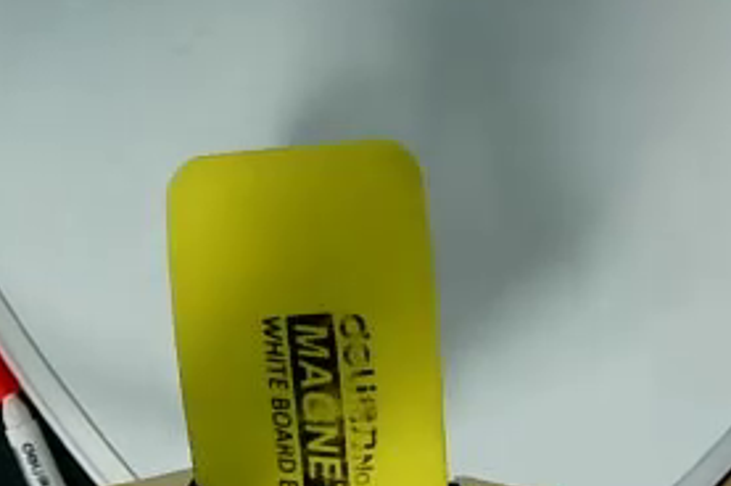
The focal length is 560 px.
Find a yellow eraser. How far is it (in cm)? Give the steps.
Location: (299, 249)
Opposite edges: (188, 423), (438, 401)
Span in pixels = √((438 − 188)² + (423 − 401)²) = 251 px
Real span ≈ 4.5 cm
Distance = focal length × real span / span in pixels = 560 × 4.5 / 251 = 10.0 cm
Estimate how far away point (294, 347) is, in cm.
9.6
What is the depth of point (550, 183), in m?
0.184
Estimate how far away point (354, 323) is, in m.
0.097
